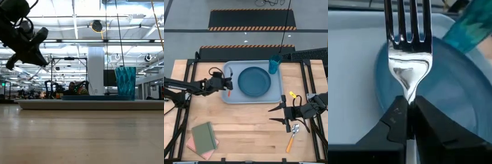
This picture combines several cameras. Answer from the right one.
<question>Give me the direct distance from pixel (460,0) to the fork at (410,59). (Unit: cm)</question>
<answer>53.3</answer>
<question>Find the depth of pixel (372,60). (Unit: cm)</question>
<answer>30.4</answer>
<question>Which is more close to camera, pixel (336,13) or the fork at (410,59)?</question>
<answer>fork at (410,59)</answer>
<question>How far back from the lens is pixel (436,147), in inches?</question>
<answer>2.5</answer>
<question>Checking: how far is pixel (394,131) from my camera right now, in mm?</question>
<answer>68</answer>
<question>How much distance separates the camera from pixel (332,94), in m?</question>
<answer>0.237</answer>
